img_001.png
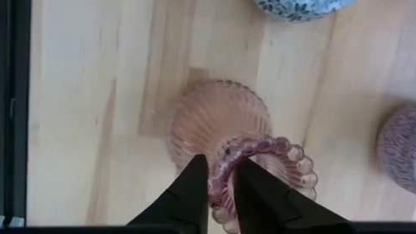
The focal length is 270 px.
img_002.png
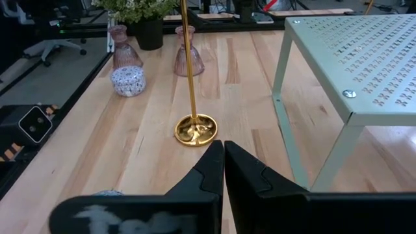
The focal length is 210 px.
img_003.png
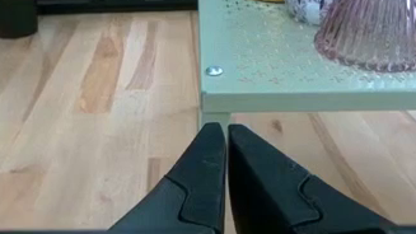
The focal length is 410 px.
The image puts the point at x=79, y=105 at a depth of 458mm.
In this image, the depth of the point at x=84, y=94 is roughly 474mm.
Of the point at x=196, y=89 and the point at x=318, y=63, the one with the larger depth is the point at x=196, y=89.
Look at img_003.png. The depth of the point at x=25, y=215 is 319mm.
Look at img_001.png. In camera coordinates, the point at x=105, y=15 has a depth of 163mm.
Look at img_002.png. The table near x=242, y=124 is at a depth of 339mm.
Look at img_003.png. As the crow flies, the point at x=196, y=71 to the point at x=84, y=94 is 141mm.
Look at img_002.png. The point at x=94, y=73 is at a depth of 484mm.
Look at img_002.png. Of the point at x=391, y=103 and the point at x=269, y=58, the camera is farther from the point at x=269, y=58.
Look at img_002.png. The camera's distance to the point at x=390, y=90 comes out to 164mm.
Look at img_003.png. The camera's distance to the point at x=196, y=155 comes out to 86mm.
